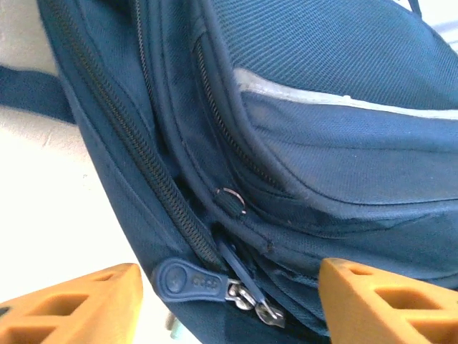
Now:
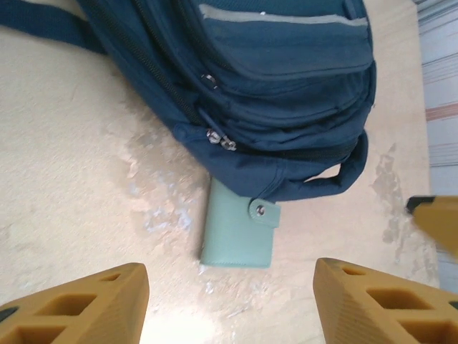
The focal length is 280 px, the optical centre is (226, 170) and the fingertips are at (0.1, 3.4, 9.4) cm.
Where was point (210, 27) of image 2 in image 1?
[248, 107]
